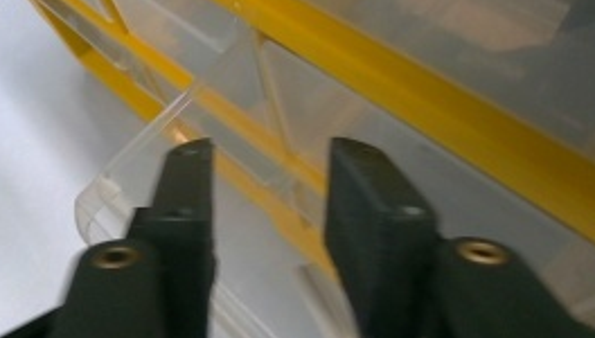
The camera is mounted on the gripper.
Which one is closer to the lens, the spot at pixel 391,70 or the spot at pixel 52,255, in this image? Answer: The spot at pixel 391,70.
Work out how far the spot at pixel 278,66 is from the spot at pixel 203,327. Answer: Around 4in.
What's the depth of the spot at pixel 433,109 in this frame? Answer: Around 5in.
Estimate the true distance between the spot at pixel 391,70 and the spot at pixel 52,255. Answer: Around 12in.
